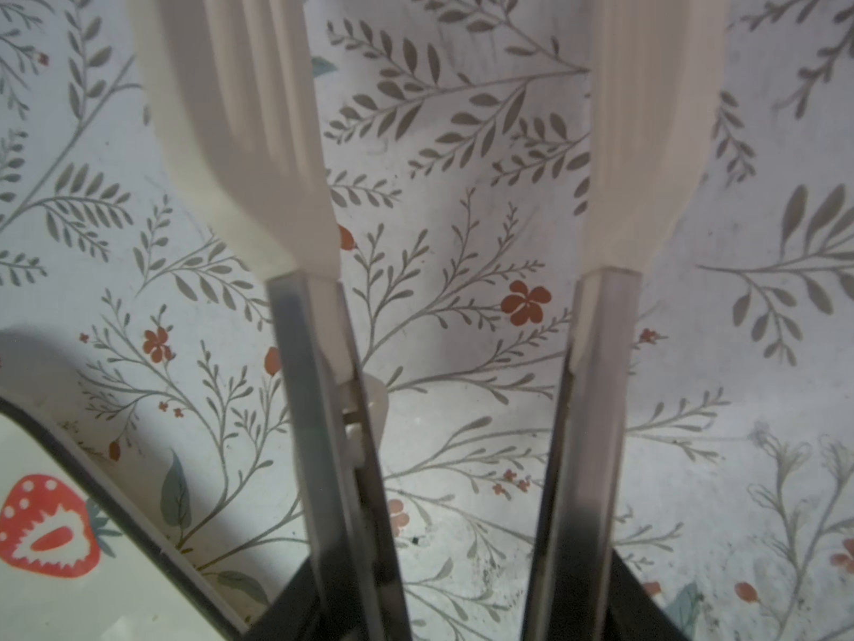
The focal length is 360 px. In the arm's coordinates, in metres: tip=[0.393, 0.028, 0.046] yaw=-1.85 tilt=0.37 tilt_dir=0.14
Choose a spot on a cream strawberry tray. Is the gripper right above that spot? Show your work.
Cream strawberry tray: at (68, 570)
Where the gripper would land: (474, 456)
Gap right in the picture: about -0.177 m
Gap up in the picture: about -0.061 m
Picture right, in the arm's axes = (cos(yaw), sin(yaw)) = (cos(-1.85), sin(-1.85)) = (-0.276, -0.961)
Picture up, in the arm's axes = (-sin(yaw), cos(yaw)) = (0.961, -0.276)
Move = gap right * picture right + gap up * picture up = -0.177 * (-0.276, -0.961) + (-0.061) * (0.961, -0.276) = (-0.010, 0.187) m
Goal = tip + move = (0.393, 0.028) + (-0.010, 0.187) = (0.383, 0.215) m
Distance to move = sqrt((-0.010)^2 + 0.187^2) = 0.187 m
Lined up (within 0.02 m)? 0.187 >= 0.02, so no
